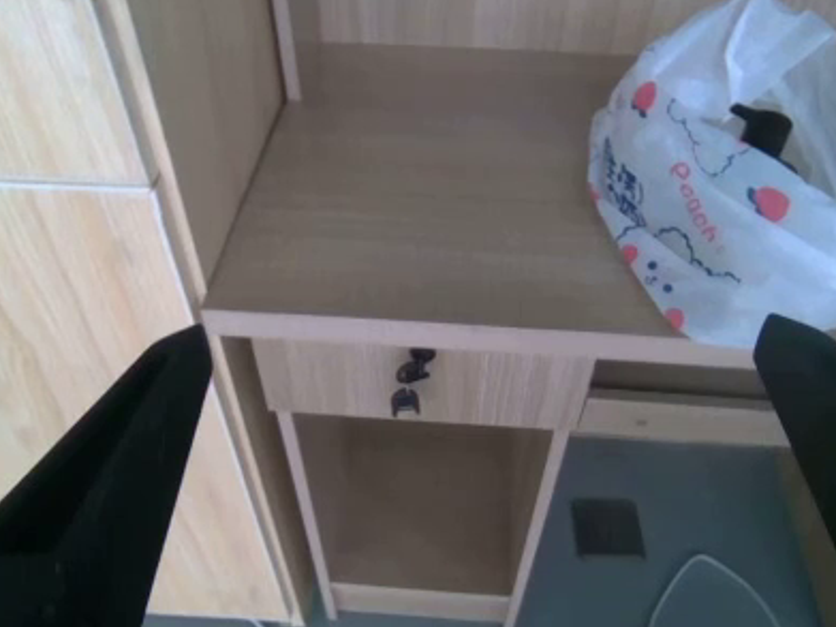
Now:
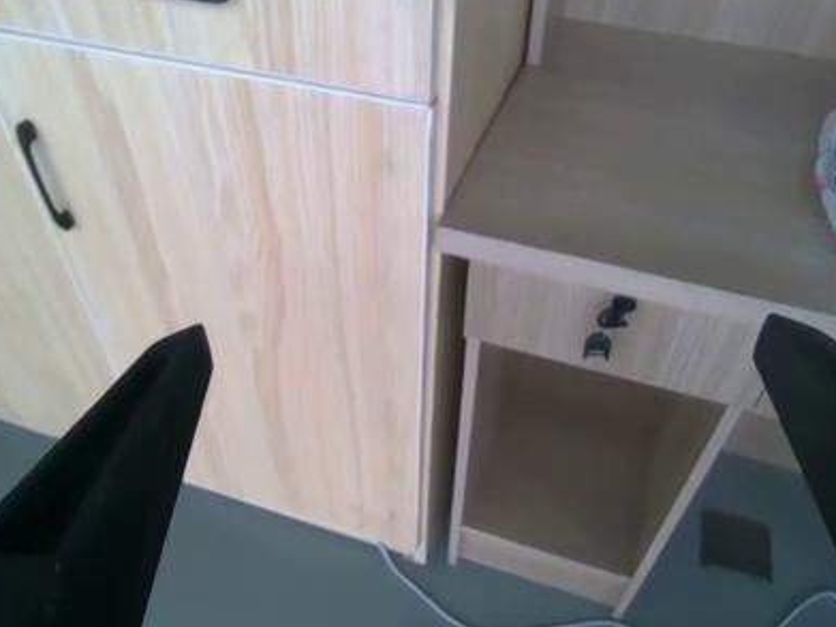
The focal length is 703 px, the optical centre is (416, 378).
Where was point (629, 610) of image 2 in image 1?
[518, 623]
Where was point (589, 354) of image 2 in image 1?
[398, 410]
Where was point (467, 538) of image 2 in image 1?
[340, 593]
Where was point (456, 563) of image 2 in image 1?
[336, 618]
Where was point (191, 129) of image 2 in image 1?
out of view
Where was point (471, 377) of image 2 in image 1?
[293, 446]
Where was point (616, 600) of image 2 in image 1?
[503, 616]
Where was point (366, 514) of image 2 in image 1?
[225, 596]
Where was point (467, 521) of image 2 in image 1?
[335, 578]
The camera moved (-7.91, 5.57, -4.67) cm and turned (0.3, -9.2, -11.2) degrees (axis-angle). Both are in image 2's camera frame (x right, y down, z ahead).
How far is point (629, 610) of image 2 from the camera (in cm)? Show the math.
Match in image 1: (518, 623)
Lens distortion: small
Corrected for the turn = (518, 623) rotated by (-0.3, 9.2, 11.2) degrees = (584, 662)
Shift in y = 662 - 610 = 52 px
Pixels from centre = 662 - 378 = 284 px
Depth = (focal length * move down - pixels from centre * move ahead) / shift = (703 * 5.57 - 284 * (-4.67)) / 52 = (3915.71 - (-1326.28)) / 52 = 5241.99 / 52 = 100.8 cm
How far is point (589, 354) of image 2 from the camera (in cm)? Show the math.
Match in image 1: (398, 410)
Lens distortion: small
Corrected for the turn = (398, 410) rotated by (-0.3, 9.2, 11.2) degrees = (504, 421)
Shift in x = 504 - 589 = -85 px
Pixels from centre = 504 - 416 = 88 px
Depth = (focal length * move right - pixels from centre * move ahead) / shift = (703 * (-7.91) - 88 * (-4.67)) / (-85) = (-5560.73 - (-410.96)) / (-85) = -5149.77 / (-85) = 60.6 cm
